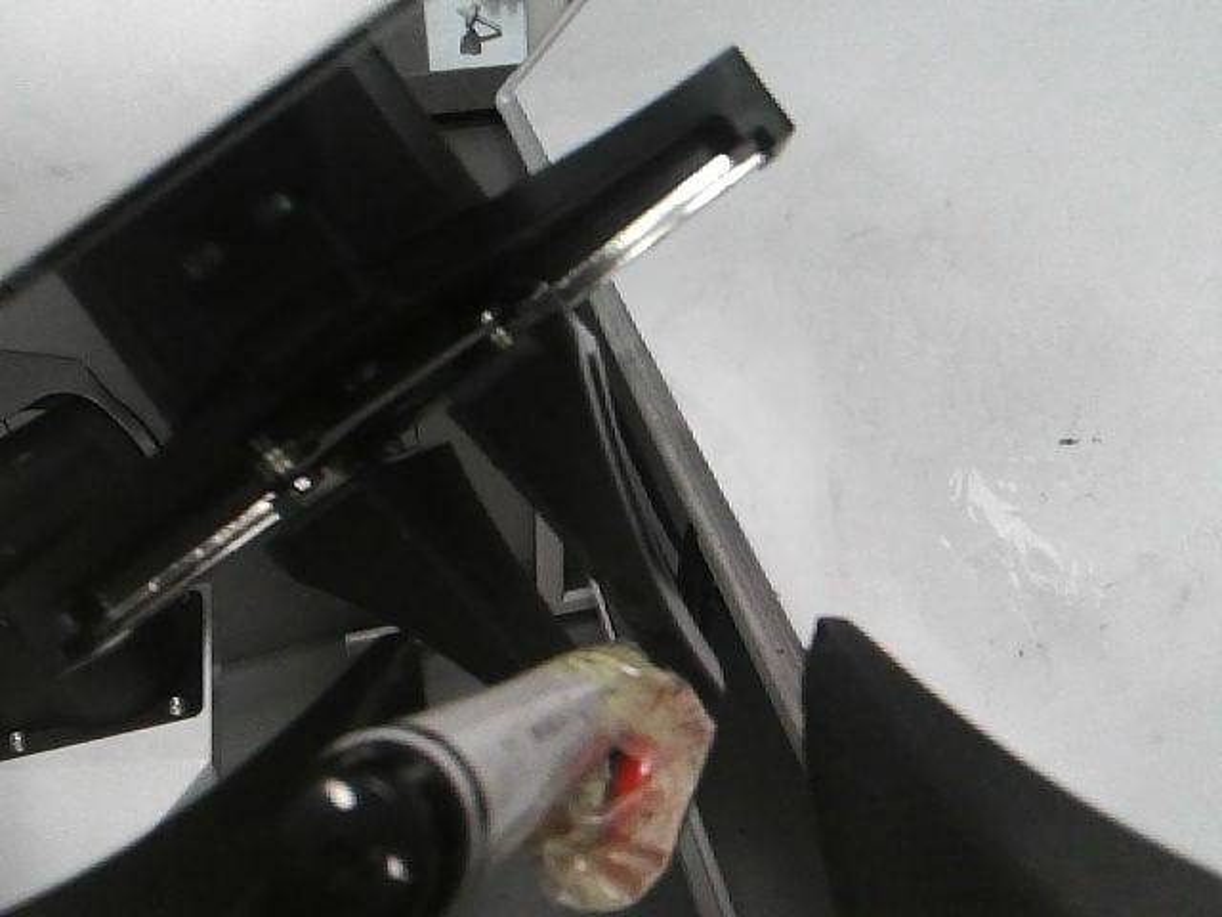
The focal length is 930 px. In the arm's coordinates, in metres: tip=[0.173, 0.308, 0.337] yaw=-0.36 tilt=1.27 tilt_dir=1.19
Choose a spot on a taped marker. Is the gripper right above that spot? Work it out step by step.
Taped marker: at (535, 736)
Where the gripper would land: (624, 692)
Error right in the image ≈ -0.010 m
Error up in the image ≈ -0.022 m
Image right, in the arm's axes = (cos(yaw), sin(yaw)) = (cos(-0.36), sin(-0.36)) = (0.936, -0.352)
Image up, in the arm's axes = (-sin(yaw), cos(yaw)) = (0.352, 0.936)
Move = error right · image right + error up · image up = -0.010 · (0.936, -0.352) + (-0.022) · (0.352, 0.936) = (-0.017, -0.017) m
Goal = tip + move = (0.173, 0.308) + (-0.017, -0.017) = (0.156, 0.291) m
Length of the move = √((-0.017)² + (-0.017)²) = 0.024 m
Lined up (within 0.02 m)? 0.024 ≥ 0.02, so no
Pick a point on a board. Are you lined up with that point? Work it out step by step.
Board: at (993, 289)
Where the gripper would land: (624, 692)
Error right in the image ≈ 0.159 m
Error up in the image ≈ 0.255 m
Image right, in the arm's axes = (cos(yaw), sin(yaw)) = (cos(-0.36), sin(-0.36)) = (0.936, -0.352)
Image up, in the arm's axes = (-sin(yaw), cos(yaw)) = (0.352, 0.936)
Move = error right · image right + error up · image up = 0.159 · (0.936, -0.352) + 0.255 · (0.352, 0.936) = (0.239, 0.183) m
Goal = tip + move = (0.173, 0.308) + (0.239, 0.183) = (0.412, 0.491) m
Length of the move = √(0.239² + 0.183²) = 0.301 m
Lined up (within 0.02 m)? 0.301 ≥ 0.02, so no
